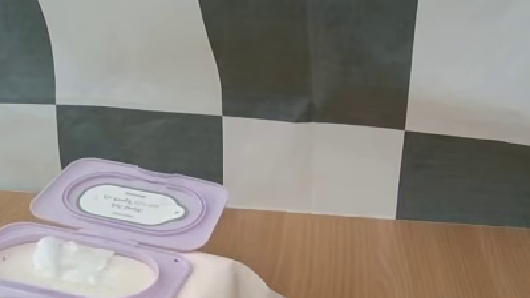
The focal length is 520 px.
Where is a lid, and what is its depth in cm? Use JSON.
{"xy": [114, 200], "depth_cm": 32.0}
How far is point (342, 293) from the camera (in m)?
0.365
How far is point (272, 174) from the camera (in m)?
0.458
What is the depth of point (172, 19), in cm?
39.5
